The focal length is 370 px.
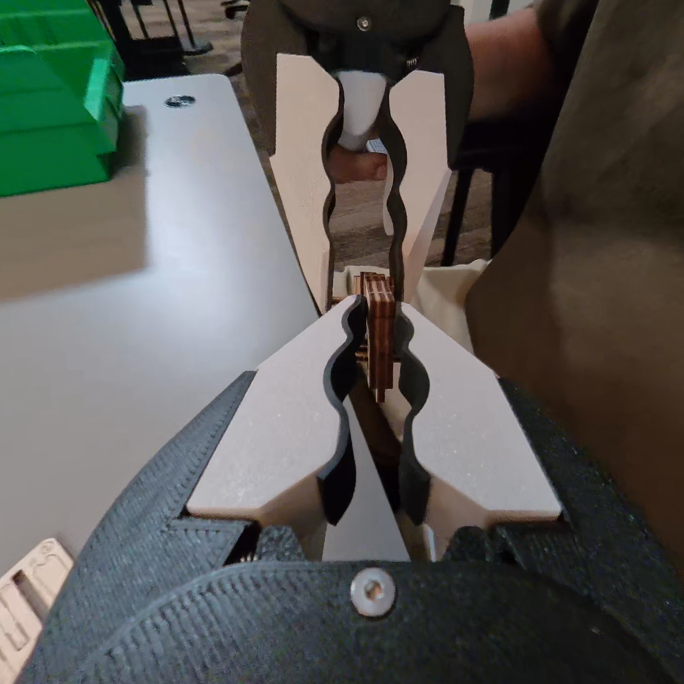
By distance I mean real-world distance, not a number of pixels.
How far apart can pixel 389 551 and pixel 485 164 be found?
33.2 cm

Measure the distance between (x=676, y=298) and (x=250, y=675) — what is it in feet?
0.729

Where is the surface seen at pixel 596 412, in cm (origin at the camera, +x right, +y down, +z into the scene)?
(14.1, 3.9, 19.3)

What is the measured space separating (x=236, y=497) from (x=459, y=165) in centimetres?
34.6

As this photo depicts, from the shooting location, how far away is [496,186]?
37.6 centimetres

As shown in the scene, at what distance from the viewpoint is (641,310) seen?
182 mm

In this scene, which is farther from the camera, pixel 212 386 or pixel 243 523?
pixel 212 386

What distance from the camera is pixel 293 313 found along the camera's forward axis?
0.258m

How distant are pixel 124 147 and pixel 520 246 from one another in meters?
0.395

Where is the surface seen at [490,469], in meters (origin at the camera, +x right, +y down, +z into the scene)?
(0.029, 0.024, 0.069)

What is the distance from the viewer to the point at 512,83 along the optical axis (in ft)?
0.952

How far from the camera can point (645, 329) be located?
179mm

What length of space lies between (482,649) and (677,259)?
211 millimetres

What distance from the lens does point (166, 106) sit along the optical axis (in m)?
0.451

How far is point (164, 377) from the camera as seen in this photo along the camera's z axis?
23.3 cm

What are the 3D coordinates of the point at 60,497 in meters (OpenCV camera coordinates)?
(-0.134, 0.075, 0.197)

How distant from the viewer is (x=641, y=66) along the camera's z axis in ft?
0.587

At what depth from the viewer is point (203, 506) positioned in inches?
2.66

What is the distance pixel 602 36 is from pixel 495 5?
43.0 cm
